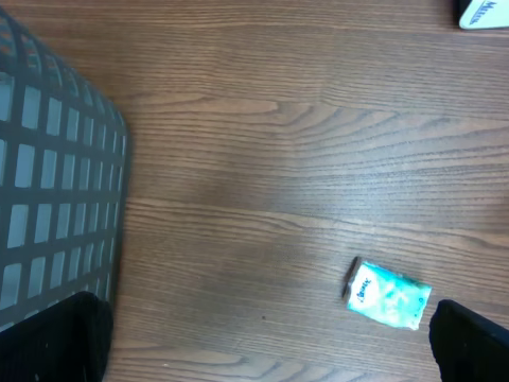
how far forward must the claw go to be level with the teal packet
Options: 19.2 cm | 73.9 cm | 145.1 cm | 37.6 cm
19.2 cm
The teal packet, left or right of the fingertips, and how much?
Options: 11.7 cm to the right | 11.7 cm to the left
11.7 cm to the right
